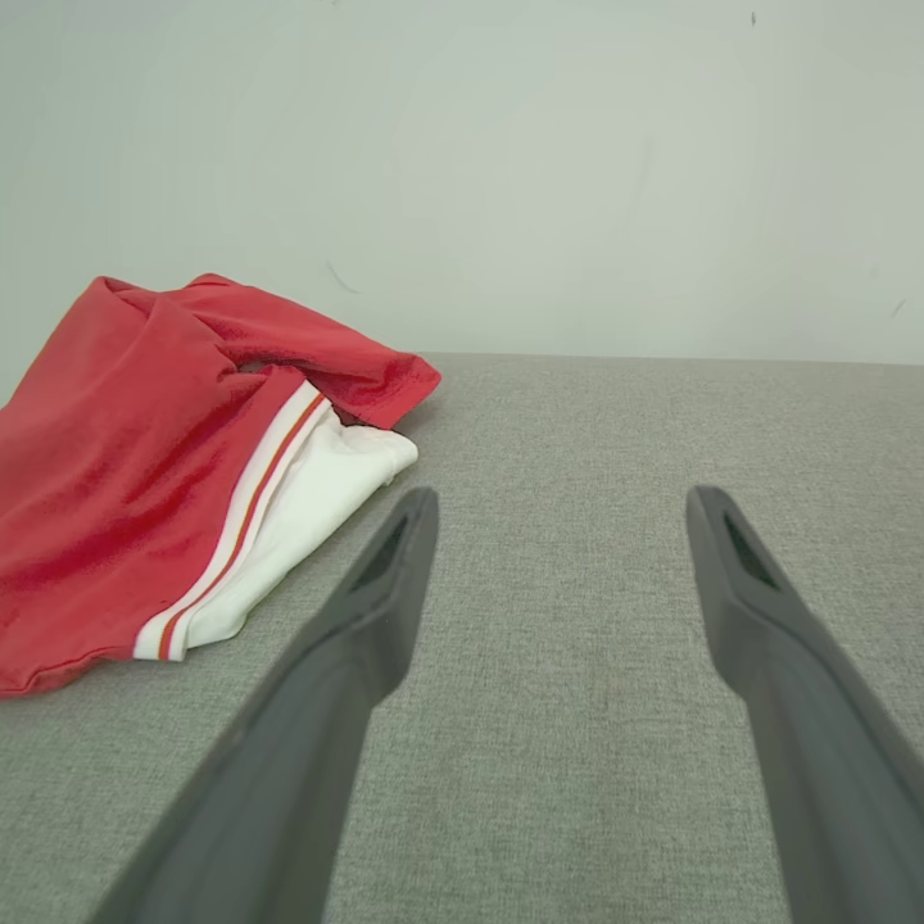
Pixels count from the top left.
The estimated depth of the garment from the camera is 10.3 inches.
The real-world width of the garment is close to 8.9 inches.
